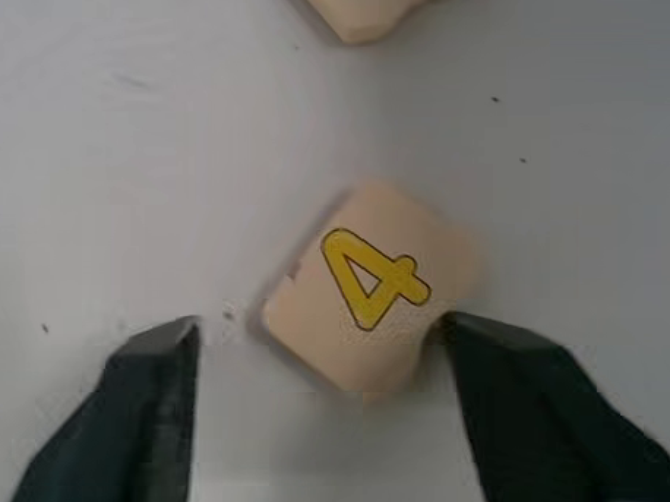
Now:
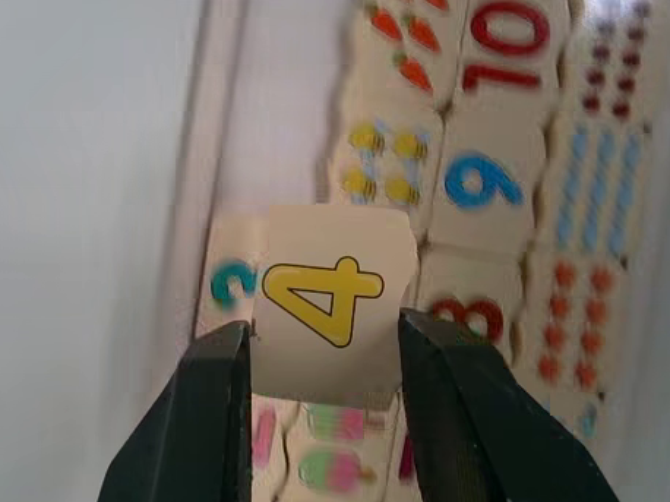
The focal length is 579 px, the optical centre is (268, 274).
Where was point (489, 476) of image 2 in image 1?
on the gripper
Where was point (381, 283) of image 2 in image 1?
moved
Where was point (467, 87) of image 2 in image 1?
out of view
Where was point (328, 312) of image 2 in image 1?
moved
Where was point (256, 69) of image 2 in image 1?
out of view
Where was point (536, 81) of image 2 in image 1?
out of view
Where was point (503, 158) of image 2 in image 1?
out of view
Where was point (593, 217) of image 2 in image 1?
out of view
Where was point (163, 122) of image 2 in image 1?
out of view
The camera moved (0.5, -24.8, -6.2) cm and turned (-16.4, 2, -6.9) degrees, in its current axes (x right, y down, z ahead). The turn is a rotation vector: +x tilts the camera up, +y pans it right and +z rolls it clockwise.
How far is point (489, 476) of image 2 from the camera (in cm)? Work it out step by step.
In image 1: it moves with the camera, so can't triangulate
Depth ≈ 6.2 cm
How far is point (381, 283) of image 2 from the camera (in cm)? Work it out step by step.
In image 1: it moved, so can't triangulate
Depth ≈ 9.9 cm
